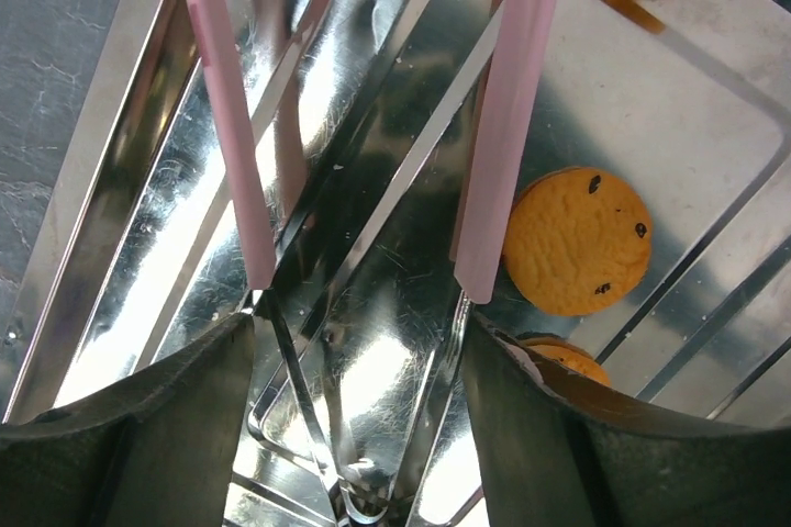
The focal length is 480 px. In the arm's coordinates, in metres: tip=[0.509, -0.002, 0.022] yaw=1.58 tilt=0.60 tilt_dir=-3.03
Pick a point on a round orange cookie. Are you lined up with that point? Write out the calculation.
Round orange cookie: at (577, 239)
Spot straight below the gripper: (355, 316)
Error right in the picture: about 0.064 m
Error up in the picture: about 0.029 m
Picture right, in the arm's axes = (cos(yaw), sin(yaw)) = (cos(1.58), sin(1.58)) = (-0.009, 1.000)
Picture up, in the arm's axes = (-sin(yaw), cos(yaw)) = (-1.000, -0.009)
Move = error right * picture right + error up * picture up = 0.064 * (-0.009, 1.000) + 0.029 * (-1.000, -0.009) = (-0.030, 0.064) m
Target = tip + move = (0.509, -0.002) + (-0.030, 0.064) = (0.479, 0.062) m
Distance to move = sqrt((-0.030)^2 + 0.064^2) = 0.071 m
Lined up (within 0.02 m)? 0.071 >= 0.02, so no
